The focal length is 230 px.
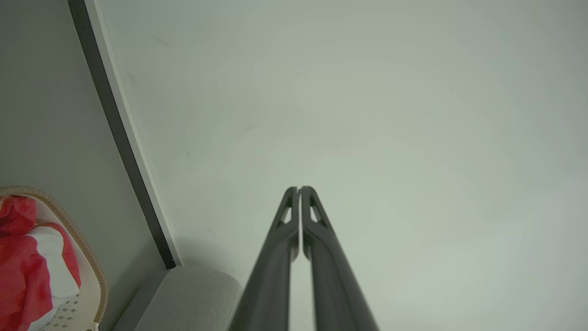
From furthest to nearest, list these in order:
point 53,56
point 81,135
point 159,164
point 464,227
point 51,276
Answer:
point 464,227
point 159,164
point 81,135
point 53,56
point 51,276

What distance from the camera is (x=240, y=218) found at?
73.5cm

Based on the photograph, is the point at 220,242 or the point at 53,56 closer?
the point at 53,56

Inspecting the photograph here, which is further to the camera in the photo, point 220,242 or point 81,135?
point 220,242

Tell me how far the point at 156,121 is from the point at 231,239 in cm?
44.1

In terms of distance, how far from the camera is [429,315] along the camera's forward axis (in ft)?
3.172

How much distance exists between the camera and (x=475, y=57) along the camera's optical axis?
0.502m

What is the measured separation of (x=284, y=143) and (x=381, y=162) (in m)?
0.280

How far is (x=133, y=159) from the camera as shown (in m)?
0.629

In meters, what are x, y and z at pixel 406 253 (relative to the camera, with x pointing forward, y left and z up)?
(0.796, -0.398, -0.281)

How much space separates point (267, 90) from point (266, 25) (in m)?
0.134

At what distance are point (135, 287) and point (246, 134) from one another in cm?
59.6

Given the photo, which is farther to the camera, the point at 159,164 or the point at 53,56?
the point at 159,164

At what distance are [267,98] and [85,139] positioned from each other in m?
0.445

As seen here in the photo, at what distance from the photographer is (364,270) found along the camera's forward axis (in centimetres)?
84.3

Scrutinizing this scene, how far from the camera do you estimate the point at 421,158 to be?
0.627m

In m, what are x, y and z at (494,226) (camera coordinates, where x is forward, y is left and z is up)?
(0.725, -0.667, -0.173)

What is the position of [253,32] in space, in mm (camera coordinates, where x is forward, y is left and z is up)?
(485, 91, 313)

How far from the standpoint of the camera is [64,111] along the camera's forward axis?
1.506 feet

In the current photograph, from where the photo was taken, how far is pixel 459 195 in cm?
67.9

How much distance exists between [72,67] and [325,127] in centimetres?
59.9

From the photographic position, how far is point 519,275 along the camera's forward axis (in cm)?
81.4

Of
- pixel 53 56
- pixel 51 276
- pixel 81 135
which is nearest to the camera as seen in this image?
pixel 51 276
